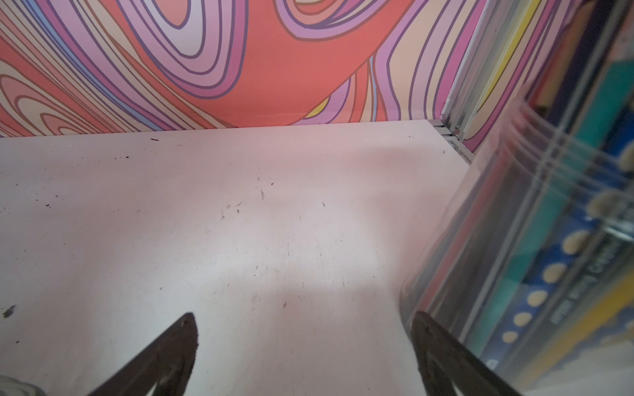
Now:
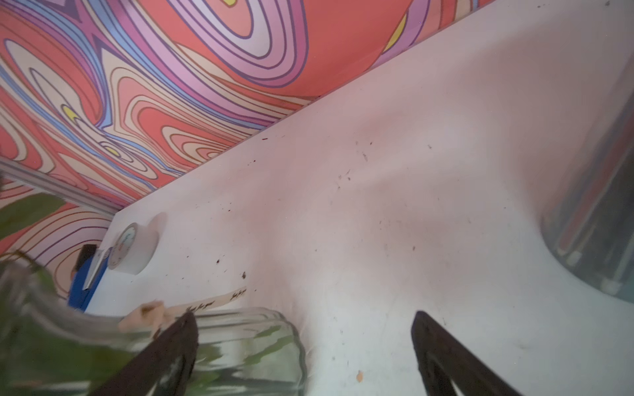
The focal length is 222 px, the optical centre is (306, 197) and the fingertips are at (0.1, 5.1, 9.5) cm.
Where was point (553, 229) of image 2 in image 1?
[410, 302]
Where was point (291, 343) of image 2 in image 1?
out of view
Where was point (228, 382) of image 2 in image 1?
out of view
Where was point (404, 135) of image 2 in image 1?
[304, 187]
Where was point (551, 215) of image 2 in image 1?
[409, 289]
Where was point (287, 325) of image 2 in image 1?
out of view
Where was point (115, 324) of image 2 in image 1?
out of view
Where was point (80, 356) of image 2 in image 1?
out of view
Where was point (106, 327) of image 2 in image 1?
out of view
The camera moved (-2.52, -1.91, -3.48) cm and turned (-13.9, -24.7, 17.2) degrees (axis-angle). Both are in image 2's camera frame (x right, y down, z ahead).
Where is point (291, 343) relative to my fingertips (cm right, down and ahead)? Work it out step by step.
In image 1: out of view, so can't triangulate
Depth: about 20.9 cm
Right of the camera: about -1.4 cm
Down from the camera: about 12.9 cm
From the fingertips = (right, down, depth) - fingertips = (-1.4, 12.9, 20.9) - (0.1, 5.1, 9.5) = (-1.5, 7.8, 11.4) cm
Between the fingers? no
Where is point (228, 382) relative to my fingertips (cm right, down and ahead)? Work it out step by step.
In image 1: out of view, so can't triangulate
Depth: about 15.9 cm
Right of the camera: about -5.5 cm
Down from the camera: about 12.4 cm
From the fingertips = (right, down, depth) - fingertips = (-5.5, 12.4, 15.9) - (0.1, 5.1, 9.5) = (-5.6, 7.3, 6.4) cm
Between the fingers? no
